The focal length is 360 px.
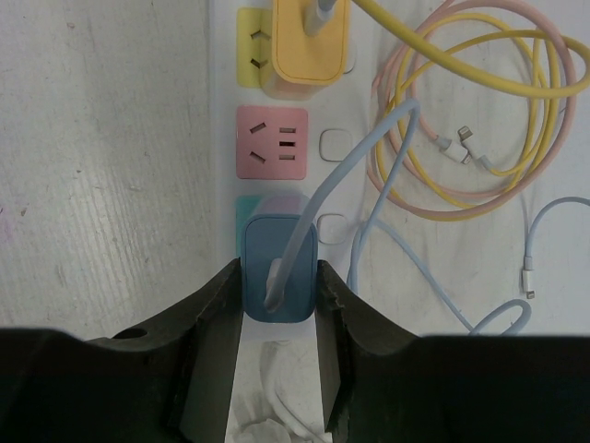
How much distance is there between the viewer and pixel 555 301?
0.256m

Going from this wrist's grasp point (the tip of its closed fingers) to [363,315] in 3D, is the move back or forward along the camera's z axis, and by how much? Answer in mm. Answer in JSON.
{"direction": "back", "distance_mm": 61}

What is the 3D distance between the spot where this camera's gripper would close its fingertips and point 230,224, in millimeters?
46

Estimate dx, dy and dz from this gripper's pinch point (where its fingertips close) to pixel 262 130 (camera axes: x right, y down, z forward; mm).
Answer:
(-10, -63, 25)

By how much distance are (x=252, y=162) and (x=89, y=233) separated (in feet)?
0.310

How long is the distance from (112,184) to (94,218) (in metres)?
0.020

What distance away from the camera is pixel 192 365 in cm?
7.5

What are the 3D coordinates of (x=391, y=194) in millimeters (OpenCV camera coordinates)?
(57, -19, 216)

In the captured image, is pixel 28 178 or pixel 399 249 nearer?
pixel 28 178

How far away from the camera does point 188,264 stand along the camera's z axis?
201 millimetres

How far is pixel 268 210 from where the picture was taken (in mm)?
135

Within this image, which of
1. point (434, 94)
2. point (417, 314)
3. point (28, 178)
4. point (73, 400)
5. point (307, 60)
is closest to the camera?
point (73, 400)

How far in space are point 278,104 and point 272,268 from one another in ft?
0.274

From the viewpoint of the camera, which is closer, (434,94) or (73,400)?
(73,400)

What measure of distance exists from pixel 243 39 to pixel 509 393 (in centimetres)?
17.5

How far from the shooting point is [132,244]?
19.4 centimetres

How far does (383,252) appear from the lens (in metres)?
0.223

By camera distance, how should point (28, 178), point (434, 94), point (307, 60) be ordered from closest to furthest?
point (307, 60) < point (28, 178) < point (434, 94)

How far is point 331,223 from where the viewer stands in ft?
0.638

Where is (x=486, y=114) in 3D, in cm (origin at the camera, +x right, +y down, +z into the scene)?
(11.6, -6.8, 21.8)

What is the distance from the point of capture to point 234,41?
168 millimetres

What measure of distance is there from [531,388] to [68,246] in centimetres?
21.0

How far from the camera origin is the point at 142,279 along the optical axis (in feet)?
0.650

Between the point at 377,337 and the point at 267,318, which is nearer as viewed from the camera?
the point at 377,337

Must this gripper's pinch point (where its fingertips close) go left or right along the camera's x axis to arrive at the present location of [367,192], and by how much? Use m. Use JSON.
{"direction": "right", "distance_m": 0.049}

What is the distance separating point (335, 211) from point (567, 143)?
0.551 ft

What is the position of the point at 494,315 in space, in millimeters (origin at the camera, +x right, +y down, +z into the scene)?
(138, 61, 248)
